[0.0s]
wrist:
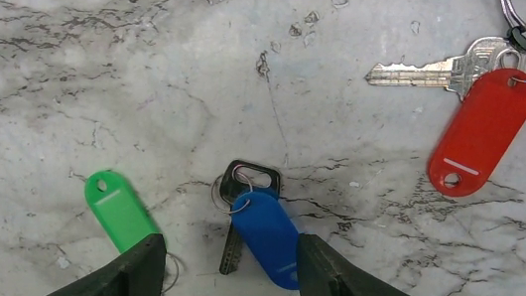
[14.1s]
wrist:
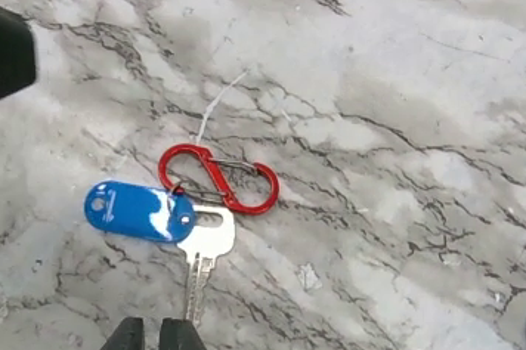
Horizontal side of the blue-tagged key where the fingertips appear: right
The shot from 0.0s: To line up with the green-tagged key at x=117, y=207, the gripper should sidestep left.
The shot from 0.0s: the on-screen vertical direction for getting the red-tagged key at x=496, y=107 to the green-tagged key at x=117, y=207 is down
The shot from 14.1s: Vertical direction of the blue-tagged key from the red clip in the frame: down
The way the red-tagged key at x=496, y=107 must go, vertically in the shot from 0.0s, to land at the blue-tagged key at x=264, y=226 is down.
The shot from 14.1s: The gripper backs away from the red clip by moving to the left.
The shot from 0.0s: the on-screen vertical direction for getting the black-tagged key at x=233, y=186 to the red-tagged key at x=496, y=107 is up
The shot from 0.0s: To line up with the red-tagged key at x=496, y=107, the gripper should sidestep right.
